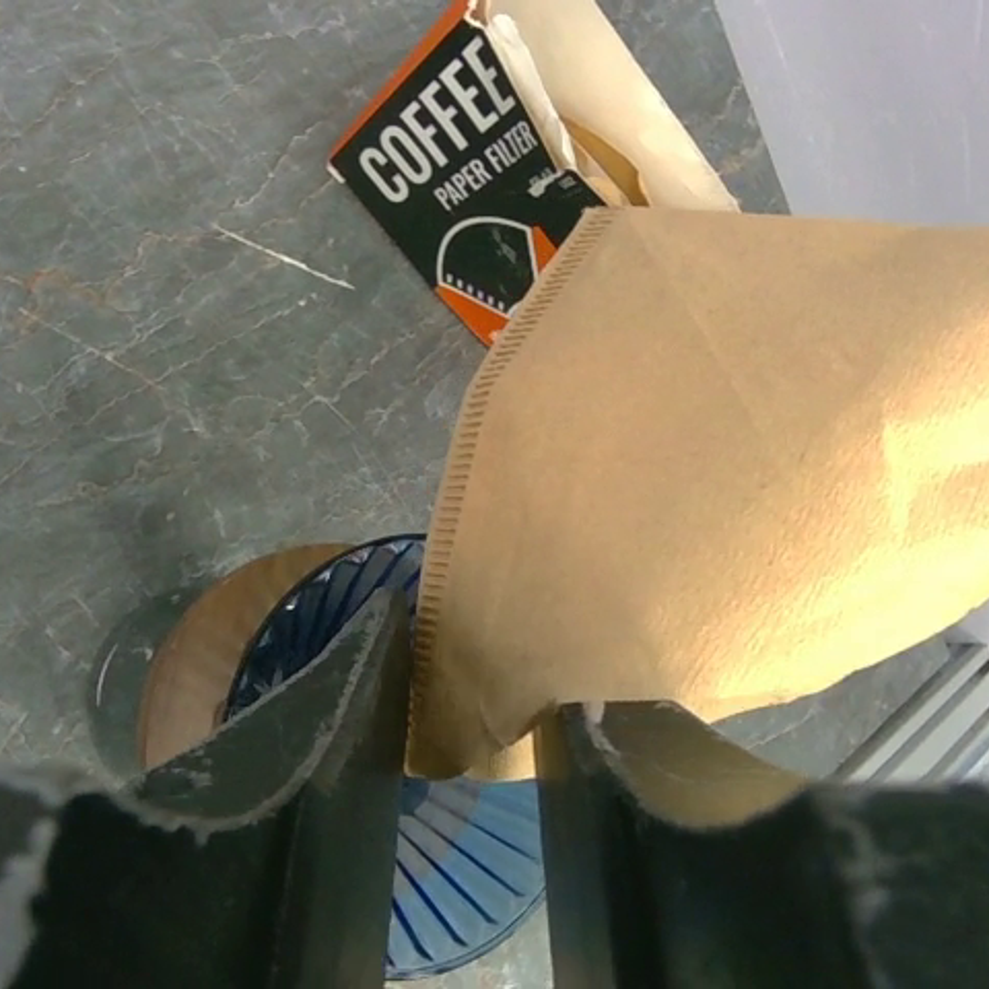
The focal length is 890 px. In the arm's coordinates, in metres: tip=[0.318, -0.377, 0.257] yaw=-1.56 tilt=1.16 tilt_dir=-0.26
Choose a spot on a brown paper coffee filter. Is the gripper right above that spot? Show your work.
Brown paper coffee filter: at (812, 417)
Where the gripper would land: (466, 608)
Error right in the image ≈ 0.018 m
Error up in the image ≈ 0.021 m
Image right, in the arm's axes = (cos(yaw), sin(yaw)) = (cos(-1.56), sin(-1.56)) = (0.011, -1.000)
Image up, in the arm's axes = (-sin(yaw), cos(yaw)) = (1.000, 0.011)
Move = error right * image right + error up * image up = 0.018 * (0.011, -1.000) + 0.021 * (1.000, 0.011) = (0.021, -0.018) m
Goal = tip + move = (0.318, -0.377) + (0.021, -0.018) = (0.339, -0.395) m
Distance to move = sqrt(0.021^2 + (-0.018)^2) = 0.028 m
Lined up (within 0.02 m)? 0.028 >= 0.02, so no
